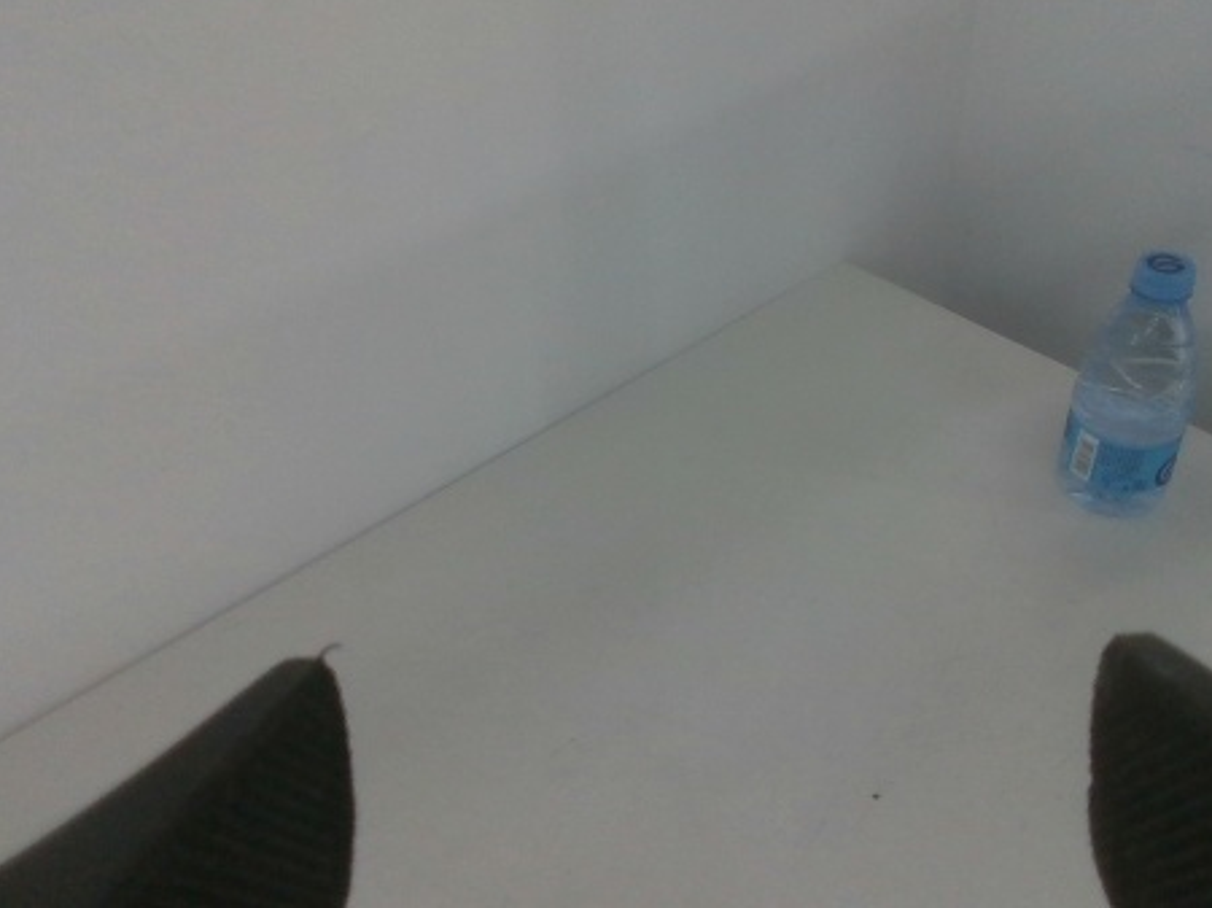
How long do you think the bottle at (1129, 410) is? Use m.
0.147 m.
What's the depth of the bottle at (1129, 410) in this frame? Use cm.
66.4 cm.
